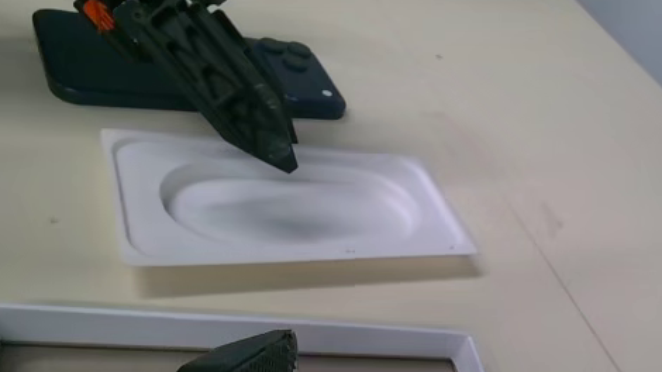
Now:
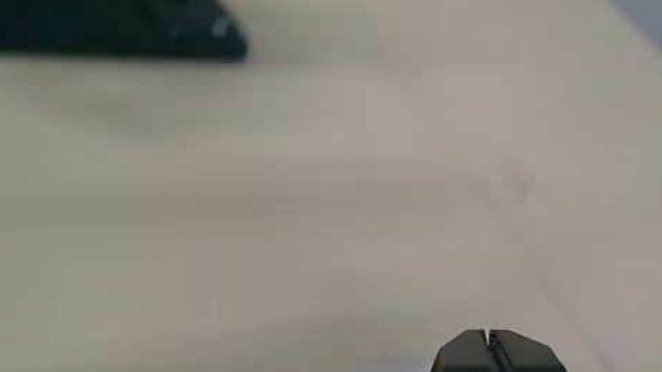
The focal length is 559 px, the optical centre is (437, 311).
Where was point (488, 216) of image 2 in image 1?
[524, 248]
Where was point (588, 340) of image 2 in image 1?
[604, 355]
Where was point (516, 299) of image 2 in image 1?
[543, 316]
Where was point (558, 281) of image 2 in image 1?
[582, 305]
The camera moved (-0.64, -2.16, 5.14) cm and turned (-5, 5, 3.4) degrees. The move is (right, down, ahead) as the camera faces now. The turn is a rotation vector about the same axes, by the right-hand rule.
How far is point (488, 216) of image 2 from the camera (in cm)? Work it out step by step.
Same point in image 1: (524, 248)
Lens distortion: small
Without the rotation = (524, 248) rotated by (5, -5, -3.4) degrees = (470, 195)
Shift in y = 195 - 216 = -21 px
Pixels from centre = 195 - 311 = -116 px
Depth = (focal length * move down - pixels from centre * move ahead) / shift = (559 * (-2.16) - (-116) * 5.14) / (-21) = (-1207.44 - (-596.24)) / (-21) = -611.2 / (-21) = 29.1 cm
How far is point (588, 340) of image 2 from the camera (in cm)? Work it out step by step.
Same point in image 1: (604, 355)
Lens distortion: small
Without the rotation = (604, 355) rotated by (5, -5, -3.4) degrees = (553, 297)
Shift in y = 297 - 340 = -43 px
Pixels from centre = 297 - 311 = -14 px
Depth = (focal length * move down - pixels from centre * move ahead) / shift = (559 * (-2.16) - (-14) * 5.14) / (-43) = (-1207.44 - (-71.96)) / (-43) = -1135.48 / (-43) = 26.4 cm
